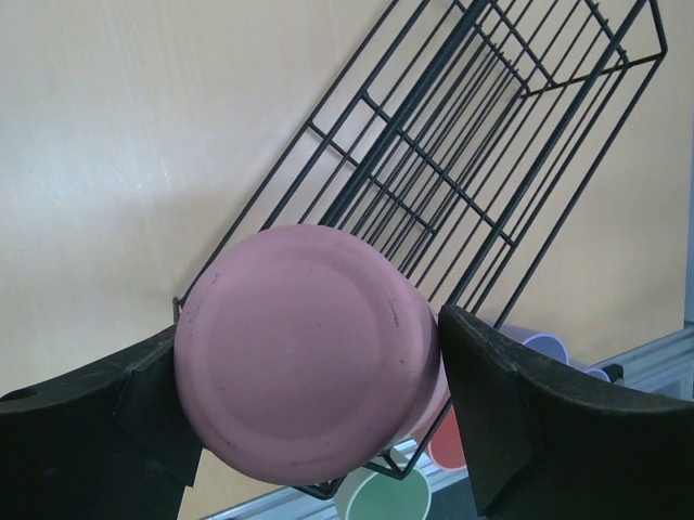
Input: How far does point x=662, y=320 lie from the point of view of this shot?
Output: around 27.8 inches
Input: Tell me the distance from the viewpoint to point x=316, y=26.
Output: around 16.2 inches
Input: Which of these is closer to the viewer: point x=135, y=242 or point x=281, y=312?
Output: point x=281, y=312
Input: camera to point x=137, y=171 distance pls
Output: around 14.6 inches
